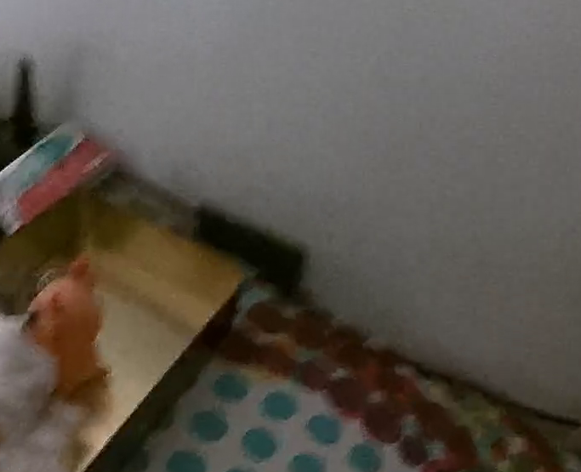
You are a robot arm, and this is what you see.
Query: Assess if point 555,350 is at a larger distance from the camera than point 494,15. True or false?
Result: True.
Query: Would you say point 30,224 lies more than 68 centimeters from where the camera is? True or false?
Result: False.
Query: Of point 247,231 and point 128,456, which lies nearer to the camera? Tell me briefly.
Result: Point 128,456 is nearer the lens.
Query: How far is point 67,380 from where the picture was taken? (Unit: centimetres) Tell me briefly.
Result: Its depth is about 28.2 centimeters.
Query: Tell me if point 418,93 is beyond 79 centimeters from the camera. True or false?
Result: False.
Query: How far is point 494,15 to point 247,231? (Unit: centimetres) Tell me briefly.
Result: Around 25.6 centimeters.
